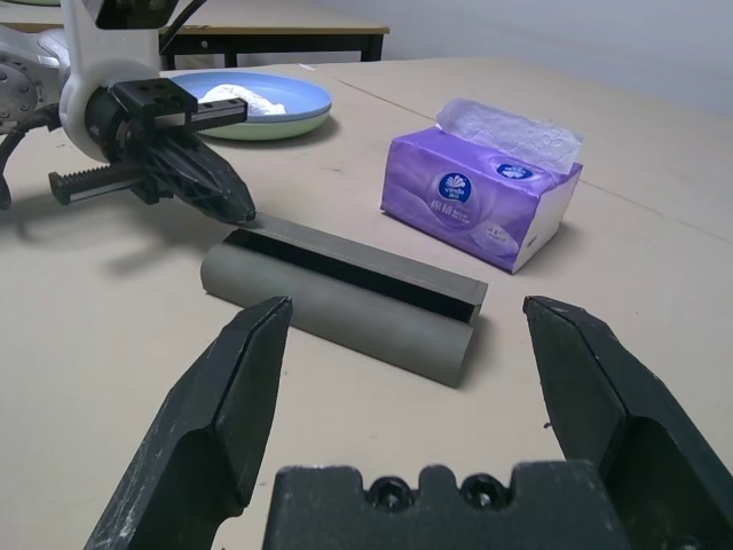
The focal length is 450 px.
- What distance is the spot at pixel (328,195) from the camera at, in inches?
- 15.4 in
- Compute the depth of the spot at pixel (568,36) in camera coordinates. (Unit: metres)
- 1.163 m
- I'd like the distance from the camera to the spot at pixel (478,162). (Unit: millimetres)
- 312 mm
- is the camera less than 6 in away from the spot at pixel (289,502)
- Yes
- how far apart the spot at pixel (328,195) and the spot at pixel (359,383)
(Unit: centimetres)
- 21.1 cm
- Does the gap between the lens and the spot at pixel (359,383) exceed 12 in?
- No
